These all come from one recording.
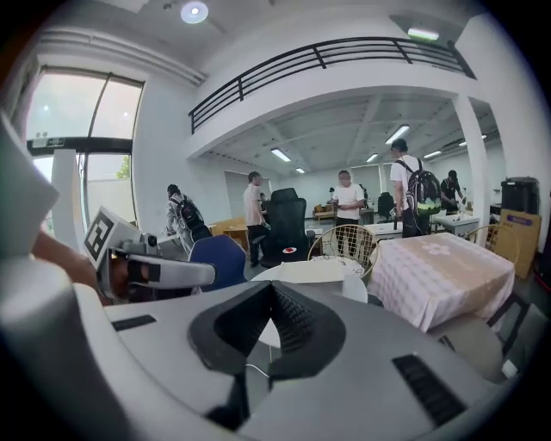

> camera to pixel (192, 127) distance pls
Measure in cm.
255 cm.
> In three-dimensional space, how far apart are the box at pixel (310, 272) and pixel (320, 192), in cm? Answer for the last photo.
553 cm.
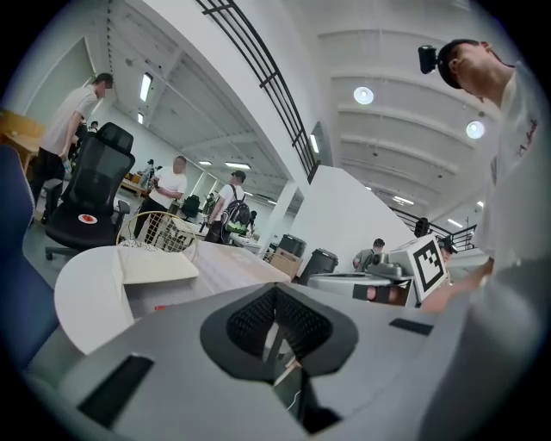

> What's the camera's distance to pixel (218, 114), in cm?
215 cm.
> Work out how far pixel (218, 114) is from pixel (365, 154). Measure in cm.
611 cm.
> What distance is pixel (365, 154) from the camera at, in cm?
497 cm.
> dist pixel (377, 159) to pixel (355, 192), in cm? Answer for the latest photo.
347 cm.
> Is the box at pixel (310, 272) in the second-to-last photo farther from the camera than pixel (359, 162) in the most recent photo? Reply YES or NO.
NO.
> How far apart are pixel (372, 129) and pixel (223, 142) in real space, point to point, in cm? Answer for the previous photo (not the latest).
387 cm.
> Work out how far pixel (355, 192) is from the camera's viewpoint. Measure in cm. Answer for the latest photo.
332 cm.
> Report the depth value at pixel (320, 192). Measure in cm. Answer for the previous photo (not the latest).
549 cm.
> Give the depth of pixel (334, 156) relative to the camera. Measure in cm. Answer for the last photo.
513 cm.
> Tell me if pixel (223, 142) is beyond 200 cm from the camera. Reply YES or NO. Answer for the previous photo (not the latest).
YES.
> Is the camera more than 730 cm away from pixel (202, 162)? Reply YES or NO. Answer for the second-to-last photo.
NO.
